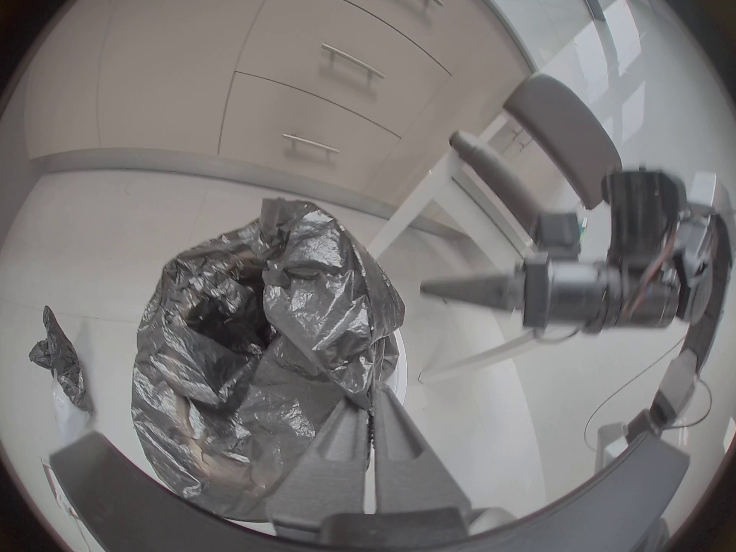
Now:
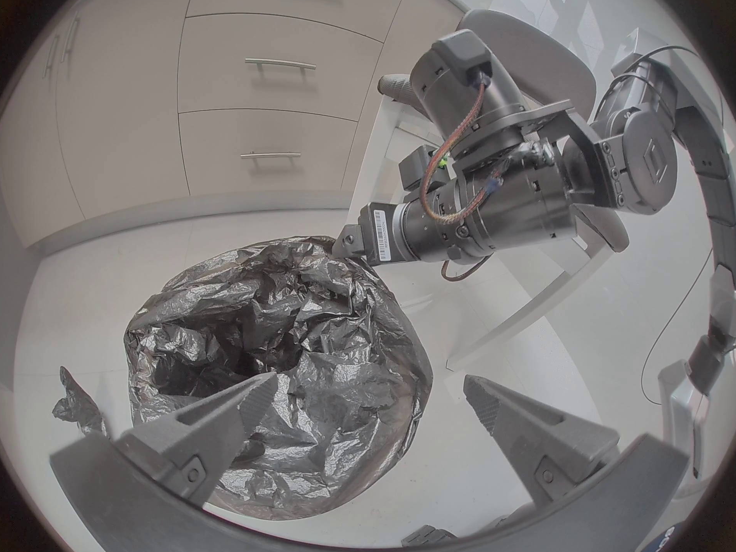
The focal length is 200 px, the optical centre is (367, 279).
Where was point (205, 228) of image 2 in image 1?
[222, 193]
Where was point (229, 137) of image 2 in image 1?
[277, 113]
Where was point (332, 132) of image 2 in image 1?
[374, 140]
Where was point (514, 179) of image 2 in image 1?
moved
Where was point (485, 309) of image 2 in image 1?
[461, 336]
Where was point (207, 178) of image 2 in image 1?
[241, 145]
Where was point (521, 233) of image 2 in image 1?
moved
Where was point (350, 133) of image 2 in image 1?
[390, 146]
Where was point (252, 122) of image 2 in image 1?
[305, 106]
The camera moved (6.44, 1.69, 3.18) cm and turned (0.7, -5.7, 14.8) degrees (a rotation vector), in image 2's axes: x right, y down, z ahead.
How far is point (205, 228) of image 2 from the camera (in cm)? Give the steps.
Same point in image 1: (222, 193)
Lens distortion: too large to triangulate
Depth: about 50.2 cm
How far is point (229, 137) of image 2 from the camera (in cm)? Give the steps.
Same point in image 1: (277, 113)
Lens distortion: too large to triangulate
Depth: about 35.9 cm
